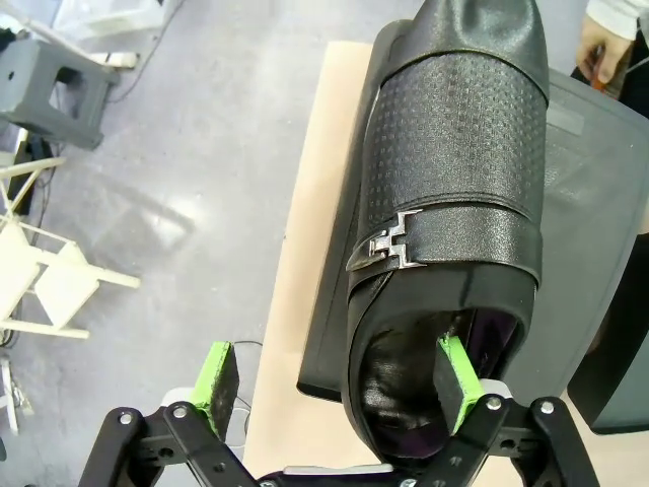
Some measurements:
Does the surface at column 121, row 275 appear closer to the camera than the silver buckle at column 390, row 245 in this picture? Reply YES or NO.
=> NO
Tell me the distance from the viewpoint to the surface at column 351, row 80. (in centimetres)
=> 30
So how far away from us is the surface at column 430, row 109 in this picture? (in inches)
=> 6
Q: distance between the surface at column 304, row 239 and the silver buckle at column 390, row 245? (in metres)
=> 0.17
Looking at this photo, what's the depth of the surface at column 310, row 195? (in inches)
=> 12
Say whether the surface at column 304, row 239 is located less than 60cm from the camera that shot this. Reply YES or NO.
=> YES
